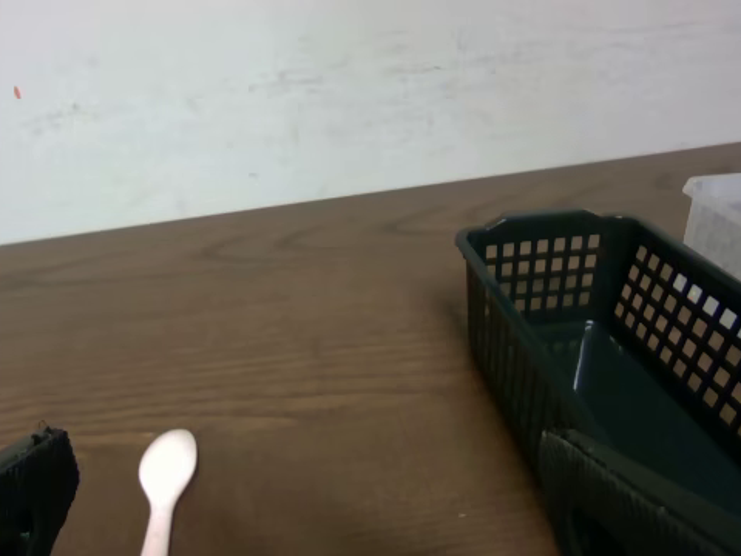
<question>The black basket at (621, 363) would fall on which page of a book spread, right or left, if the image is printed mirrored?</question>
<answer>left</answer>
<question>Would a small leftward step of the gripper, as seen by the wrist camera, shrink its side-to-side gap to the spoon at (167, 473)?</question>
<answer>yes</answer>
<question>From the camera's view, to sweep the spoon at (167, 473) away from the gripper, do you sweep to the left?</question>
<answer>yes</answer>
